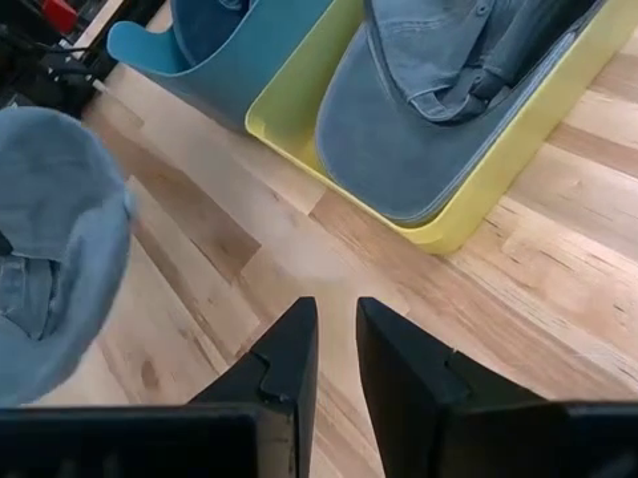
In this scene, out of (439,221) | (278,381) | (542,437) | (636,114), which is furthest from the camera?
(636,114)

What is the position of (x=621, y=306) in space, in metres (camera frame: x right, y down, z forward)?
(0.163, 0.036, 0.237)

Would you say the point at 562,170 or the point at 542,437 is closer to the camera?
the point at 542,437

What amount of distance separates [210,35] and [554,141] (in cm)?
32.8

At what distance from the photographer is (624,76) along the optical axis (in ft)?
0.920

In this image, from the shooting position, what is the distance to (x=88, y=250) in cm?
24.0

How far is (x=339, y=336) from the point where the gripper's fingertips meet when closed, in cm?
20.4

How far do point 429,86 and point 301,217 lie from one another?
0.465 ft

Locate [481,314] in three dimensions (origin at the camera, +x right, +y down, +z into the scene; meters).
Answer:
(0.100, 0.046, 0.269)

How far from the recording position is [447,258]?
29.2 centimetres

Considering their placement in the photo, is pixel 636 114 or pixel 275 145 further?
pixel 275 145

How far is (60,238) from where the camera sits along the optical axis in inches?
10.25

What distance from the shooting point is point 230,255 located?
0.385 metres

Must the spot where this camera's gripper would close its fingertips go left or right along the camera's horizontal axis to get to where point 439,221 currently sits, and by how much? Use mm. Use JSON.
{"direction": "right", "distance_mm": 60}

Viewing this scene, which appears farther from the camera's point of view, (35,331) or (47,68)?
(47,68)

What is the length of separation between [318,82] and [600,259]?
245 millimetres

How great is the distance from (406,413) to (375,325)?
19 mm

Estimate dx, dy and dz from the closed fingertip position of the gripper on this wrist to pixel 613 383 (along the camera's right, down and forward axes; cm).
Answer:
(14.6, 5.6, 11.7)

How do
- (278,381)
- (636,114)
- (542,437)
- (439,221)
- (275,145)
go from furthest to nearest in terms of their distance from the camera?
(275,145) → (636,114) → (439,221) → (278,381) → (542,437)

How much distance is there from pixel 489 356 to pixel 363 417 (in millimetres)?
88

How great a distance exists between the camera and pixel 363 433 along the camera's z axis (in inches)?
10.82

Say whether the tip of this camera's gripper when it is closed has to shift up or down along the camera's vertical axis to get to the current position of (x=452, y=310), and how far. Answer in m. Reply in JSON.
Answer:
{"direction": "down", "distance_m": 0.026}

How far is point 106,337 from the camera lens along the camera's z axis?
0.425 m

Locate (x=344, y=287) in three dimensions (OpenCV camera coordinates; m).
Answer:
(0.019, 0.036, 0.320)

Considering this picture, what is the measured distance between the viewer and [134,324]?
412 millimetres

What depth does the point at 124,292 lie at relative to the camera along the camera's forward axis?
1.437ft

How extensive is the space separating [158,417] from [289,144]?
0.358 m
